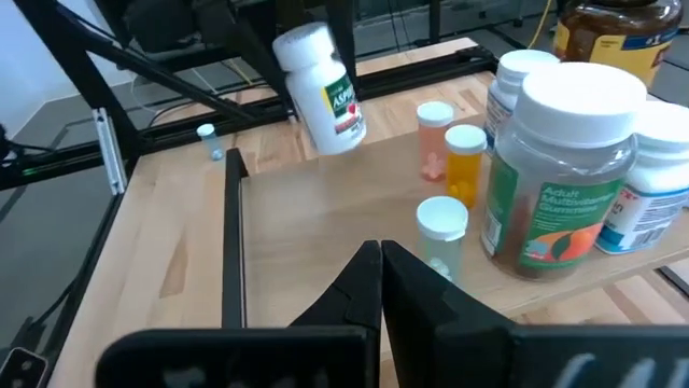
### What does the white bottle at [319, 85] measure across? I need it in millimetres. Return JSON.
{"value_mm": 41}

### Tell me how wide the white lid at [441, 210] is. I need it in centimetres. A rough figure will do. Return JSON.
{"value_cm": 3}

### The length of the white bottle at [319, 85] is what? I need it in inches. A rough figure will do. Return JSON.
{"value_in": 4}

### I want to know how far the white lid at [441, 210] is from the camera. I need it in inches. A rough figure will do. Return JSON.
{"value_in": 7}

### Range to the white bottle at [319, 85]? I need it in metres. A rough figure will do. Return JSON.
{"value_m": 0.23}

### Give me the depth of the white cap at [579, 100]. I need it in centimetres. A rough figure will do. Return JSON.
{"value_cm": 15}

